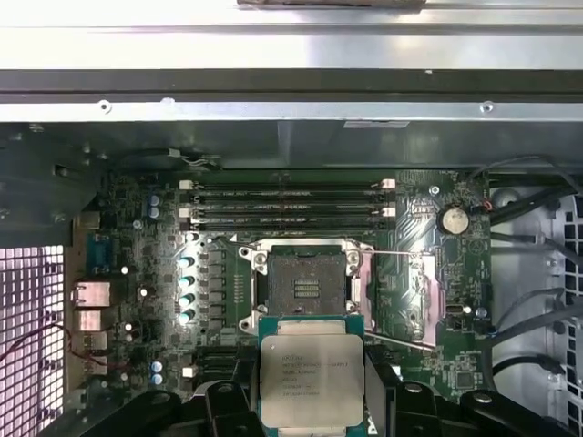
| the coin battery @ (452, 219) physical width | 2.5 cm |
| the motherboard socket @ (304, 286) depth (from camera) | 27.4 cm |
